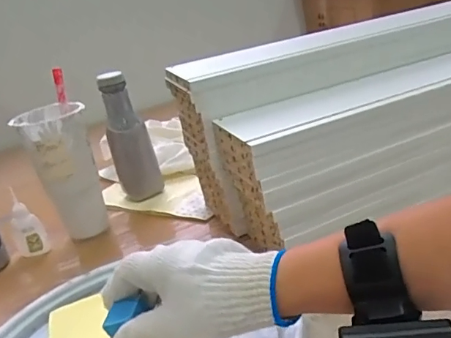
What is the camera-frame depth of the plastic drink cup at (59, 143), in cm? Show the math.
Edges: (55, 68), (84, 238)
True size parallel to the image plane ~ 23.5 cm
Size in pixels = sqrt((84 - 55)**2 + (238 - 68)**2) = 172 px
Focal length ~ 470 px
Distance from the camera = focal length * true size / size in pixels = 470 * 23.5 / 172 = 64.2 cm
